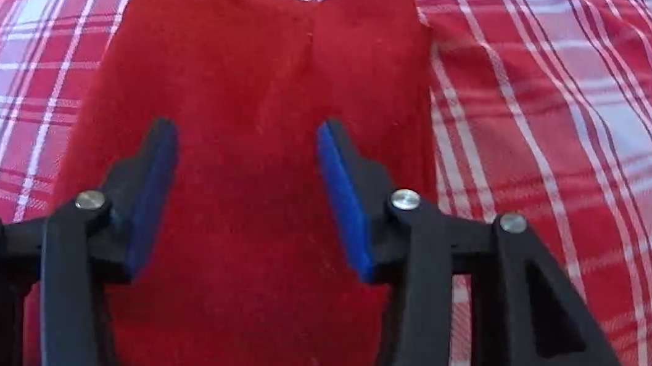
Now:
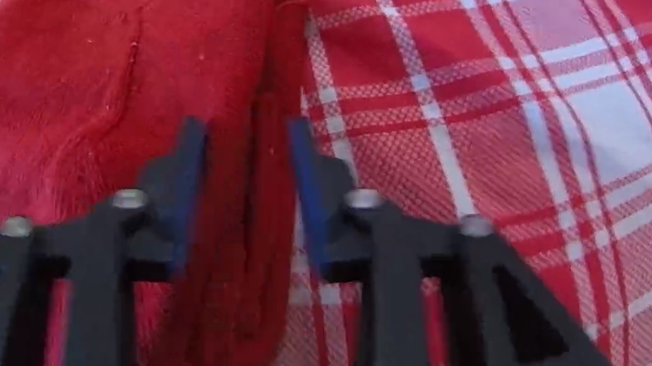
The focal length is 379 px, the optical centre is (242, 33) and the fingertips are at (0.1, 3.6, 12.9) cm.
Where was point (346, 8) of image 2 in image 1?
[458, 39]
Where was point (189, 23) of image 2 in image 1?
[355, 34]
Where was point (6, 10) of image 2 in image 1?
out of view
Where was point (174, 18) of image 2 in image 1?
[340, 28]
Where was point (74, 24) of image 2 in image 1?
[234, 19]
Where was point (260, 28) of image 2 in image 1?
[418, 44]
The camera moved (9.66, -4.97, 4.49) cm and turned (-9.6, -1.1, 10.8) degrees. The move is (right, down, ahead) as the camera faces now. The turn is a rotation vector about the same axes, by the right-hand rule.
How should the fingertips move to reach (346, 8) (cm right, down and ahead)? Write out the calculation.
Same point in image 1: (458, 39)
Lens distortion: too large to triangulate
Depth ≈ 17.7 cm
Right of the camera = (x - centre x) * depth / focal length = (346 - 242) * 17.7 / 379 = 4.9 cm
Down from the camera = (y - centre y) * depth / focal length = (8 - 33) * 17.7 / 379 = -1.2 cm
Offset = (right, down, depth) - fingertips = (4.9, -1.2, 17.7) - (0.1, 3.6, 12.9) = (4.8, -4.8, 4.8) cm
Would the fingertips close on that exact spot? no
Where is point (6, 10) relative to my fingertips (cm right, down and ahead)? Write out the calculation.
Same point in image 1: out of view, so can't triangulate
Depth ≈ 20.8 cm
Right of the camera ≈ -15.1 cm
Down from the camera ≈ -1.5 cm
Offset = (right, down, depth) - fingertips = (-15.1, -1.5, 20.8) - (0.1, 3.6, 12.9) = (-15.2, -5.1, 7.9) cm
Would the fingertips close on that exact spot? no
